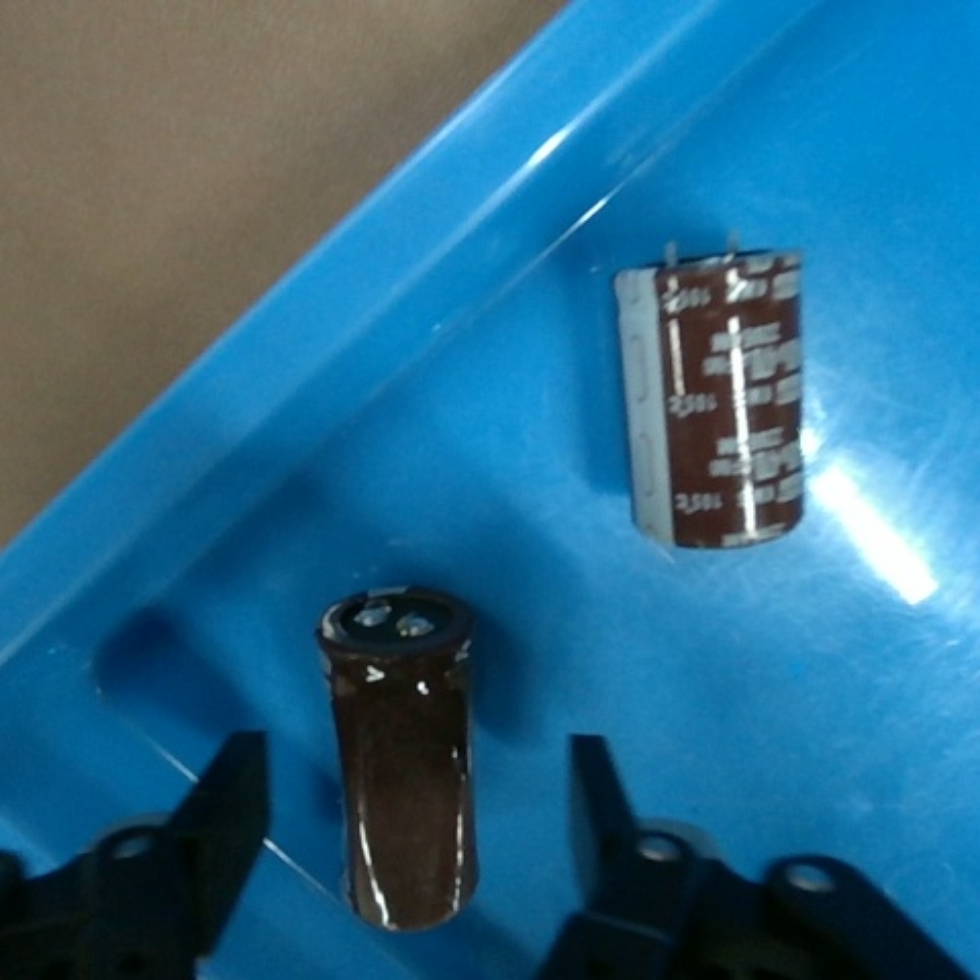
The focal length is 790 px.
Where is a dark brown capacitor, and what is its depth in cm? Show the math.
Location: (393, 644)
Opposite edges: (394, 591), (400, 930)
Span in the image = √((400 - 394)² + (930 - 591)²) = 339 px
Actual span ≈ 6.6 cm
Depth = focal length × actual span / span in the image = 790 × 6.6 / 339 = 15.4 cm
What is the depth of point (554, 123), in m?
0.110
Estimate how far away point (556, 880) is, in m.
0.186
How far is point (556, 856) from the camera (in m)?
0.184
